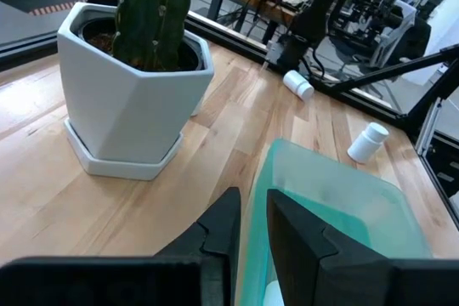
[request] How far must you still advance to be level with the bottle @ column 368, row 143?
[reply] ~0.365 meters
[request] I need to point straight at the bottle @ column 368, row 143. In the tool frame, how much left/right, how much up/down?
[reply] right: 0.229 meters / down: 0.089 meters
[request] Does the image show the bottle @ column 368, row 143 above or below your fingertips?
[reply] above
